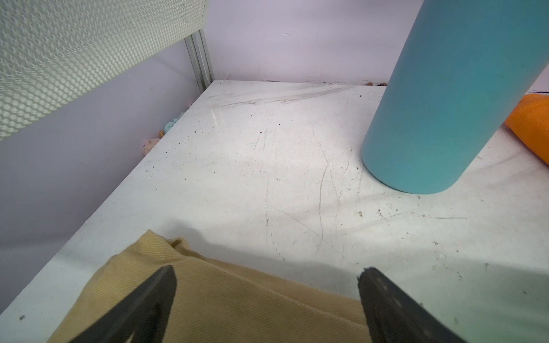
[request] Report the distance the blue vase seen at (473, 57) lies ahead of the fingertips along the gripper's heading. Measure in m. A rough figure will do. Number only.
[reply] 0.09
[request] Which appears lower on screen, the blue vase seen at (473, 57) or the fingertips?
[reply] the fingertips
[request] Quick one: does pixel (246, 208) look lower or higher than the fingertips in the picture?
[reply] higher
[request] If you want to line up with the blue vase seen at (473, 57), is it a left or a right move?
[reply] right
